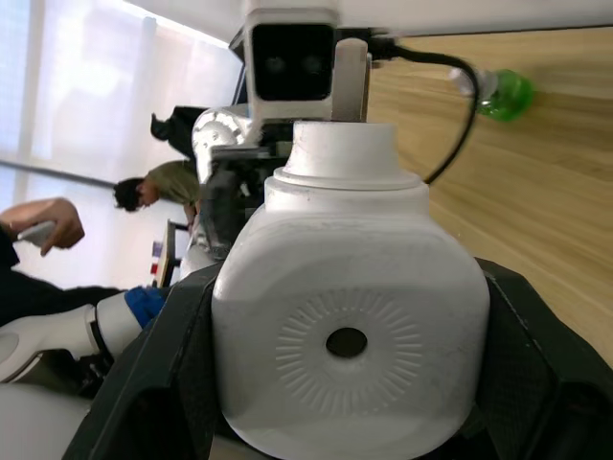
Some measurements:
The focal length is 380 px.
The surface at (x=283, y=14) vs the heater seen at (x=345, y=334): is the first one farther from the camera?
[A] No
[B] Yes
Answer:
B
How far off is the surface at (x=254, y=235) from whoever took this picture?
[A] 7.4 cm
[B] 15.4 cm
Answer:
A
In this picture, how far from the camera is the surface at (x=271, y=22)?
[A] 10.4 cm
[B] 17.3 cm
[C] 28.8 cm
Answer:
B
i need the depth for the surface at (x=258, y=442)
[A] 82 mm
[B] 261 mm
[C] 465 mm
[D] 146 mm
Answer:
A
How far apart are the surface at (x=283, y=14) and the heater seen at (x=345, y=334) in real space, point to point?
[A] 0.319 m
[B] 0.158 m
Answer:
B
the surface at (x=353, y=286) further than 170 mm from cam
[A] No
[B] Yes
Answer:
A
